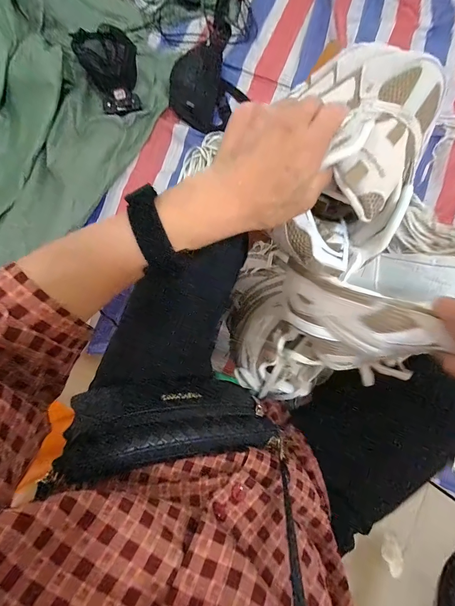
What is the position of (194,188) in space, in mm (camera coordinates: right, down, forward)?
(-23, -82, 212)

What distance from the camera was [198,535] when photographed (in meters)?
0.210

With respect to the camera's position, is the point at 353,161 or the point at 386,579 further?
the point at 386,579

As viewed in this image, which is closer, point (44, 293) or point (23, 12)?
point (44, 293)

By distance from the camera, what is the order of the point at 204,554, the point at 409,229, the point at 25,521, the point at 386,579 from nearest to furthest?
the point at 25,521 → the point at 204,554 → the point at 409,229 → the point at 386,579

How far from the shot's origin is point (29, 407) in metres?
0.207

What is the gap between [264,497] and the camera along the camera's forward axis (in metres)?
0.268

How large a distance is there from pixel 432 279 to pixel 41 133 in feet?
3.354

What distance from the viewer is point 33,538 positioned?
0.168 m

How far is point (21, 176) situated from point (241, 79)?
716mm

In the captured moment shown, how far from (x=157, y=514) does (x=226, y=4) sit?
4.292 feet

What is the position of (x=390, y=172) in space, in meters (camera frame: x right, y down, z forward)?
(0.131, -0.105, 0.240)

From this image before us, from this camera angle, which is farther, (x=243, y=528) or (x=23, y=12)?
(x=23, y=12)

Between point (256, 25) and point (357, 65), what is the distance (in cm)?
90.7

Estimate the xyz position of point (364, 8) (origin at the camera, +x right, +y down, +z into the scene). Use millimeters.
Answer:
(426, -918, 934)

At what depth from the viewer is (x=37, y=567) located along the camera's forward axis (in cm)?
16.7

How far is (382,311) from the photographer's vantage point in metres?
0.244

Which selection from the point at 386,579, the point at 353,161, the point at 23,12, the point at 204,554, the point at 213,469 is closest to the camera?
the point at 204,554

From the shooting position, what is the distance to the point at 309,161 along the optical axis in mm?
214

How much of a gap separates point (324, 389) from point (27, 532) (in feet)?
1.121

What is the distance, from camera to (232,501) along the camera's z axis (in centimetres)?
25.8

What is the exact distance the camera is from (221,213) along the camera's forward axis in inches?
8.61

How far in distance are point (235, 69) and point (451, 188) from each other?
0.740m
